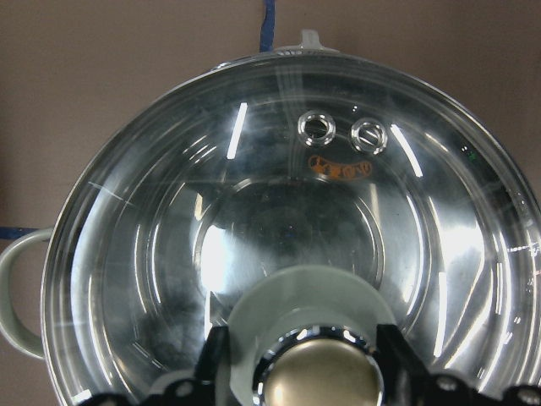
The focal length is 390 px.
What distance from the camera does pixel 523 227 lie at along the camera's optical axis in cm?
18.4

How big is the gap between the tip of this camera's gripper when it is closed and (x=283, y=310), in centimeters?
2.9

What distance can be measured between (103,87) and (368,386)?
0.276 m

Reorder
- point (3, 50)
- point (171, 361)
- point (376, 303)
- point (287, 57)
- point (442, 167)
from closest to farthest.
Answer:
point (376, 303)
point (287, 57)
point (442, 167)
point (171, 361)
point (3, 50)

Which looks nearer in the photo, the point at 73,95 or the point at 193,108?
the point at 193,108

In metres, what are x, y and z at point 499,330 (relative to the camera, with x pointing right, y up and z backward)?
(0.114, -0.067, -0.199)

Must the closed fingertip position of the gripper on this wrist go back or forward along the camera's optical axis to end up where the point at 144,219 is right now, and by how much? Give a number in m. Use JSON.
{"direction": "forward", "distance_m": 0.049}

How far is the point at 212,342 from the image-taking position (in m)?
0.139

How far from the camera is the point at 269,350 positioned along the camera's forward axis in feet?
0.414

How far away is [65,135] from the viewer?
29.9cm

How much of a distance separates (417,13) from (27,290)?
0.375 meters

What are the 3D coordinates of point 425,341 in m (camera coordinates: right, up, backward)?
(0.090, -0.085, -0.235)

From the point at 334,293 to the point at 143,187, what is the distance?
0.109m

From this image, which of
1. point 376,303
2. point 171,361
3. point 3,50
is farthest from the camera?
point 3,50

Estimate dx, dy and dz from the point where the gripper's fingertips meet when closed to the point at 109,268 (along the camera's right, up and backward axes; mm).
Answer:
(-94, 26, -36)

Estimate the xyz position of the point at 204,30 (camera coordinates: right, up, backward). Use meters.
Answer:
(-0.054, 0.127, -0.293)

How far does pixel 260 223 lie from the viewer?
265 mm

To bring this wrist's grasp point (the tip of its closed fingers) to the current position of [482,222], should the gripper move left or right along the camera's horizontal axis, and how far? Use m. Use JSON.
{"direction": "right", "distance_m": 0.094}

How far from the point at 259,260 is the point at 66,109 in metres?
0.187

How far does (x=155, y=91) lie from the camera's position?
0.297m

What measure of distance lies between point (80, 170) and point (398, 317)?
10.07 inches

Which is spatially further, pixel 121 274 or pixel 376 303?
pixel 121 274

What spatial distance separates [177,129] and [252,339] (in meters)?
0.103

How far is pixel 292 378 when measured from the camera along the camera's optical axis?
0.122 m

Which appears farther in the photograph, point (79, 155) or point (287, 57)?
point (79, 155)

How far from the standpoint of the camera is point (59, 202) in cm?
30.5

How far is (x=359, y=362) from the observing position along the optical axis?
12.2cm
